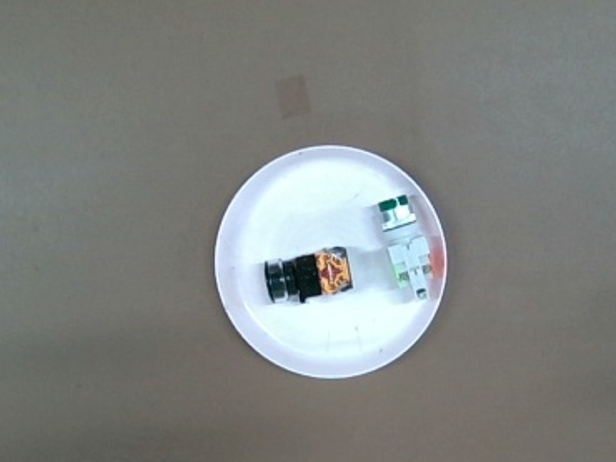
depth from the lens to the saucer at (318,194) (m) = 0.518
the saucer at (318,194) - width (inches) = 7.4
